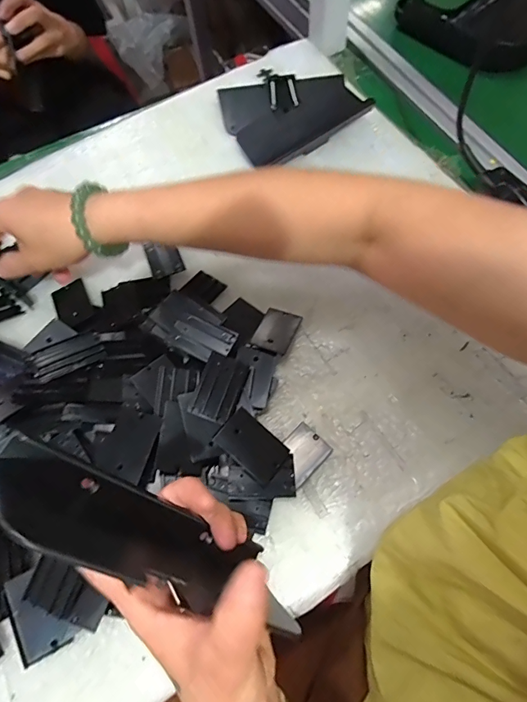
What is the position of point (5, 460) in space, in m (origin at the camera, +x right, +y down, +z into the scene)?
(-0.119, 0.050, 0.197)

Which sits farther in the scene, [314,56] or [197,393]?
[314,56]

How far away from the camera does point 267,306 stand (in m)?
0.42

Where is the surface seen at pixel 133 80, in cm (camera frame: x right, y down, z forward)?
(-45.5, -94.8, 144.7)

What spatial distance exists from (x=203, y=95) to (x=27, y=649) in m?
0.62

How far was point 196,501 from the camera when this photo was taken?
234 mm

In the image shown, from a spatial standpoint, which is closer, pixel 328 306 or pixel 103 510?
pixel 103 510

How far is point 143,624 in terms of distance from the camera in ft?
0.70

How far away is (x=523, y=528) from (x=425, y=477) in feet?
0.51

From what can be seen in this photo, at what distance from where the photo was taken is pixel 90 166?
1.707 feet

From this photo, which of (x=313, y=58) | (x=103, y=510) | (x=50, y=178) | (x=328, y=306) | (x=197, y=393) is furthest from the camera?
(x=313, y=58)

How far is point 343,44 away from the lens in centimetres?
58.4

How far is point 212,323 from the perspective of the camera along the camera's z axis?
37.8 cm

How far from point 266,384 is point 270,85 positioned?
1.311 ft

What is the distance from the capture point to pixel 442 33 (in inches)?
21.42

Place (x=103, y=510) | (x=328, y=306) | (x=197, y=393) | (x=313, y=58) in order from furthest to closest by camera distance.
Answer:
(x=313, y=58) > (x=328, y=306) > (x=197, y=393) > (x=103, y=510)

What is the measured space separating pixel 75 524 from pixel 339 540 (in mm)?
214

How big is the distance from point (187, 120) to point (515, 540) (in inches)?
22.49

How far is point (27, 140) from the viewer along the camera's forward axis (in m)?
0.78

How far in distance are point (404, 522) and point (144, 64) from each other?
161.7cm

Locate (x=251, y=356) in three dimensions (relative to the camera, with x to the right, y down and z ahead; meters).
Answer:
(-0.011, 0.005, 0.386)

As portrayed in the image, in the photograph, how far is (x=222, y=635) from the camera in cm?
18.1

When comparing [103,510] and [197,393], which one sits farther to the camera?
[197,393]
